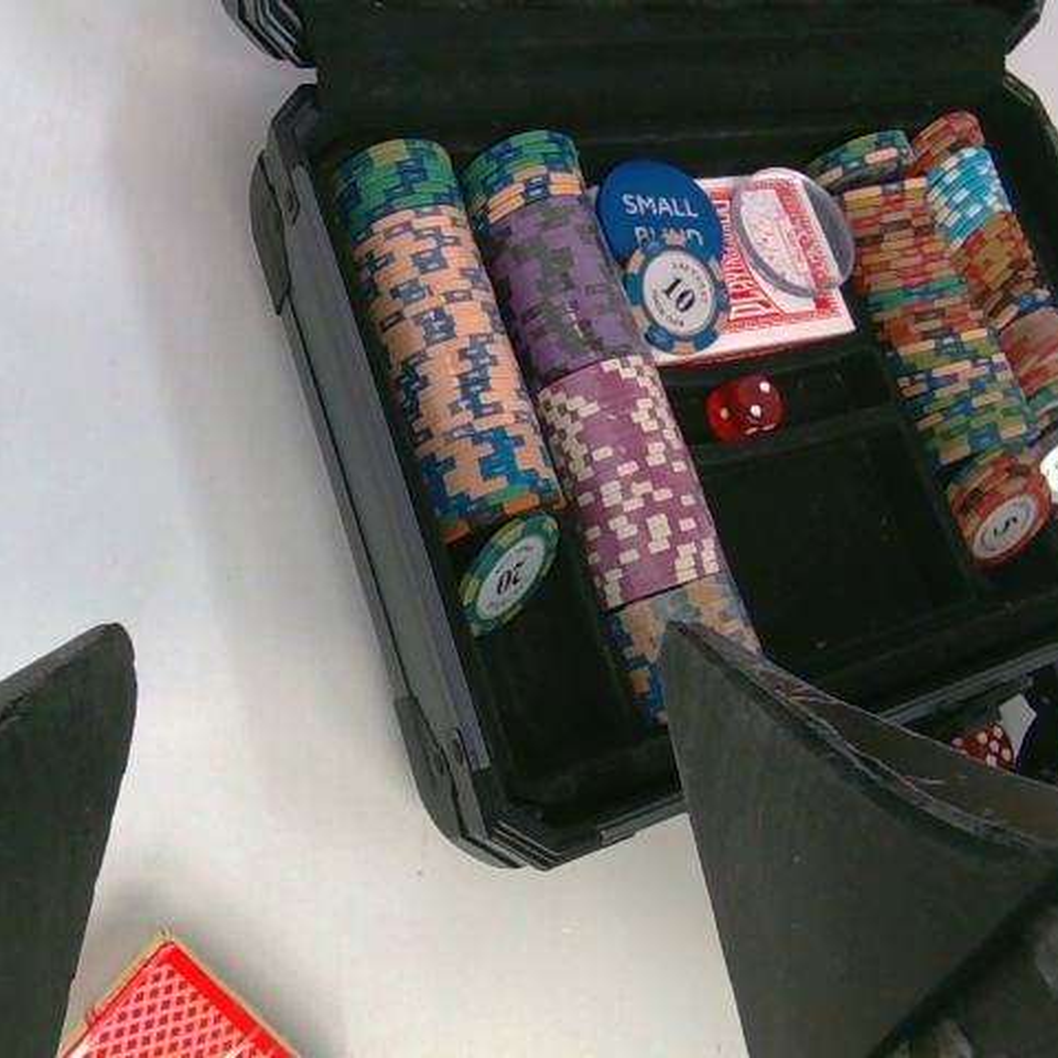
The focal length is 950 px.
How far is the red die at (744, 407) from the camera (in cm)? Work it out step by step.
Real size ≈ 2.3 cm
Opposite edges: (711, 419), (778, 397)
Apparent size = √((778 - 711)² + (419 - 397)²) = 71 px
Distance = focal length × real size / apparent size = 950 × 2.3 / 71 = 30.8 cm
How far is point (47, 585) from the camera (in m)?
0.248
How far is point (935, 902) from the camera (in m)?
0.073
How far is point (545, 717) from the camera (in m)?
0.274
